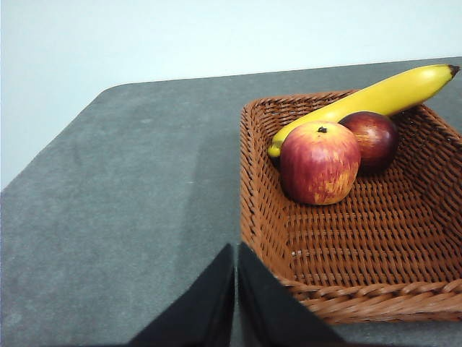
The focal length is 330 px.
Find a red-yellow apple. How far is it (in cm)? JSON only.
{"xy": [320, 151], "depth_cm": 27.0}
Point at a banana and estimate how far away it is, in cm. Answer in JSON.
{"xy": [406, 90], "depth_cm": 32.7}
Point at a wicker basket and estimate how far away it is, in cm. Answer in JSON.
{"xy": [376, 256], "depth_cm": 25.4}
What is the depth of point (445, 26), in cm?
65.7
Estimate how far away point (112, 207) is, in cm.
34.4
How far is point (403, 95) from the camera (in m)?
0.329
